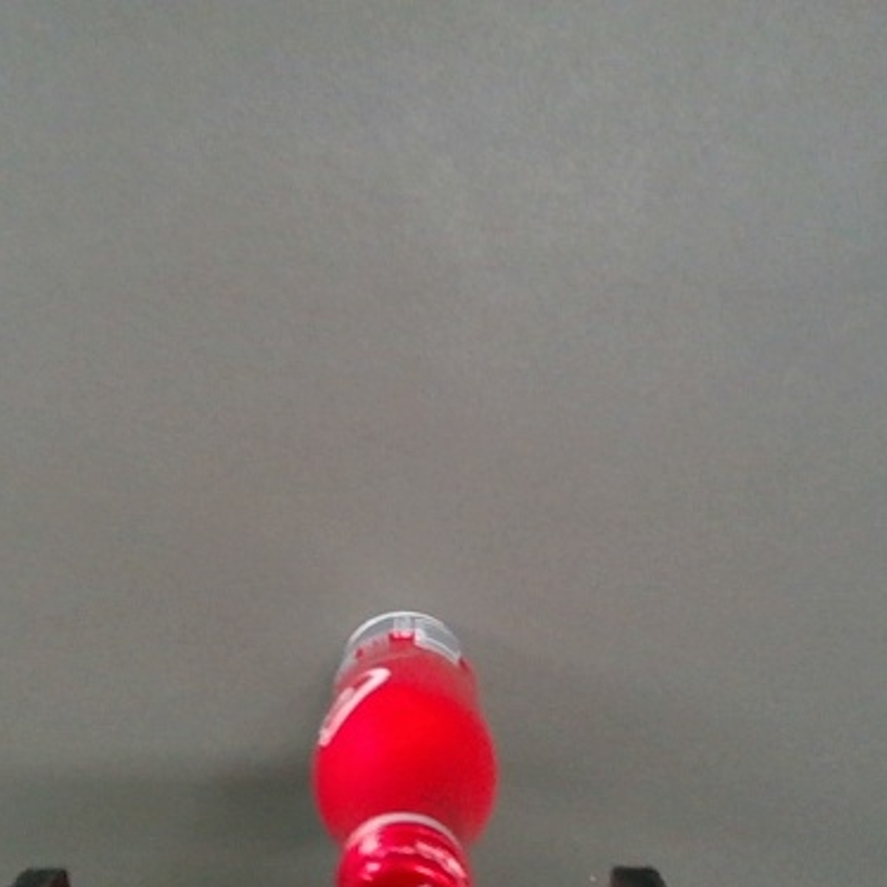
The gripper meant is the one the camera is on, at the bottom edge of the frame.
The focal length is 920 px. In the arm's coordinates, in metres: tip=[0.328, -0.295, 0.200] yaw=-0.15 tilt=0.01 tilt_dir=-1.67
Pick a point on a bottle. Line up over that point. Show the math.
Bottle: pixel (406, 771)
Spot straight below the gripper: (350, 744)
Offset right in the picture ≈ 0.014 m
Offset up in the picture ≈ -0.002 m
Picture right, in the arm's axes = (cos(yaw), sin(yaw)) = (cos(-0.15), sin(-0.15)) = (0.989, -0.149)
Picture up, in the arm's axes = (-sin(yaw), cos(yaw)) = (0.149, 0.989)
Move = offset right · picture right + offset up · picture up = 0.014 · (0.989, -0.149) + (-0.002) · (0.149, 0.989) = (0.014, -0.004) m
New position = tip + move = (0.328, -0.295) + (0.014, -0.004) = (0.342, -0.299) m
Length of the move = √(0.014² + (-0.004)²) = 0.015 m
Already lined up (within 0.02 m)? 0.015 < 0.02, so yes
